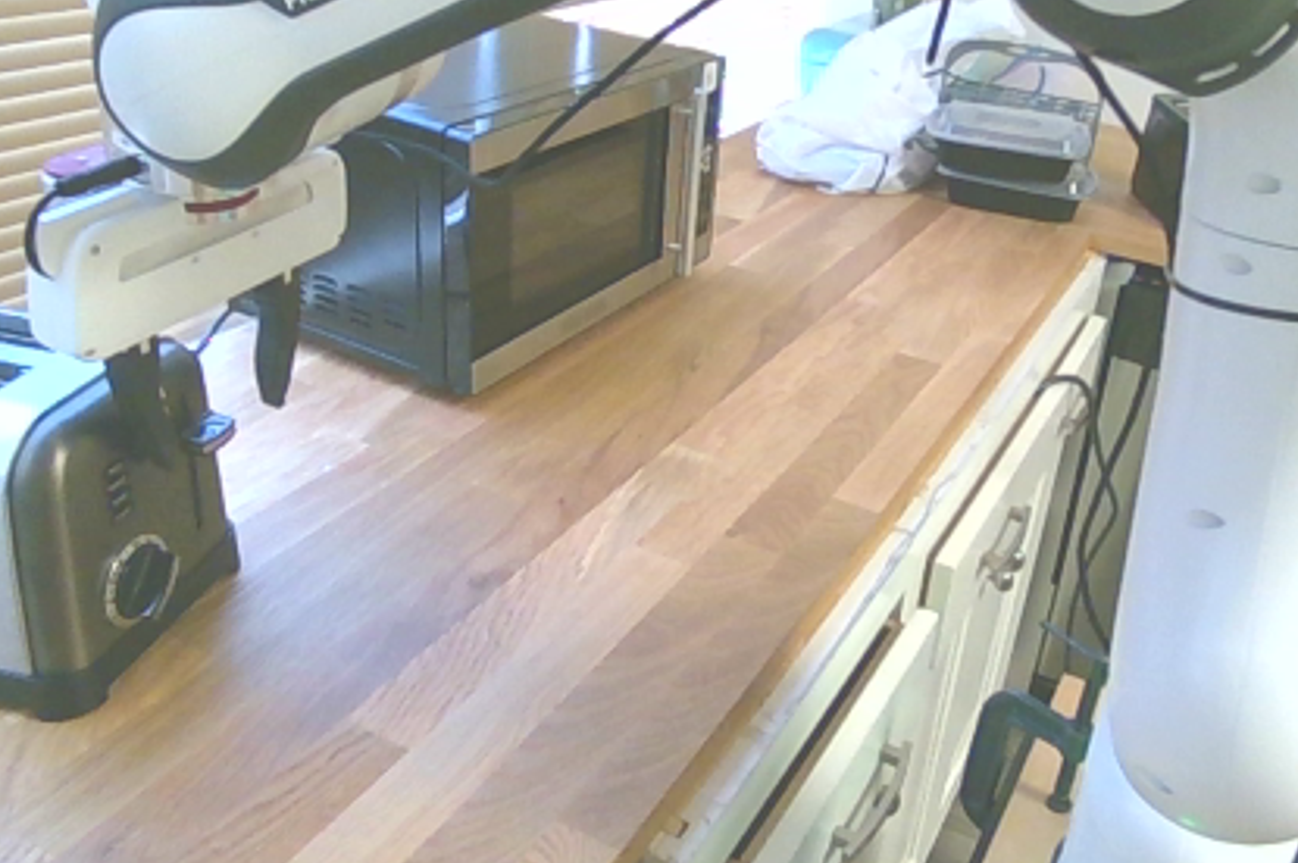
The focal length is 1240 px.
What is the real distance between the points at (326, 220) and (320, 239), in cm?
1.2
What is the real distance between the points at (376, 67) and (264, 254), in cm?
27.3
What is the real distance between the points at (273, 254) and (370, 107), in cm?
18.7
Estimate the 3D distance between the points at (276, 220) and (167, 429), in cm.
13.7
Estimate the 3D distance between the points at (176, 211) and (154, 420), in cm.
12.9
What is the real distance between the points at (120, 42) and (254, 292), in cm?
27.9
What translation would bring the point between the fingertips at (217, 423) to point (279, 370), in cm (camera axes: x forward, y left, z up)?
2.0, -3.1, 3.3
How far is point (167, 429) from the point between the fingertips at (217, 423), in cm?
5.4
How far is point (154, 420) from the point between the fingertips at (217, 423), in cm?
6.4
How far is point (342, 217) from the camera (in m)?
0.78
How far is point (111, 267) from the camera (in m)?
0.63
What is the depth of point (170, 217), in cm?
65.5
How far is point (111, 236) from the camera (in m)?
0.62
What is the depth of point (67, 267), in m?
0.61
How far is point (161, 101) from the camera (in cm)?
51.0
